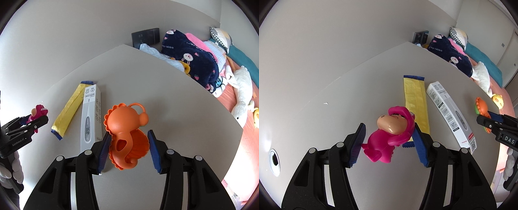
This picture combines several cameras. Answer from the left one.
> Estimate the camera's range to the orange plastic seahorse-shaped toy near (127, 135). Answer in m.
Approx. 0.101 metres.
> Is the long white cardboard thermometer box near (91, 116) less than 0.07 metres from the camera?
No.
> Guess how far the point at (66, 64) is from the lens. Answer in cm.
Approx. 26.3 centimetres.
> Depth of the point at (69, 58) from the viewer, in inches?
Approx. 10.1 inches.
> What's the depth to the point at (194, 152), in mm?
Approx. 126 millimetres.
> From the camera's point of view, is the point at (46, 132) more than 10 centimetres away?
Yes.
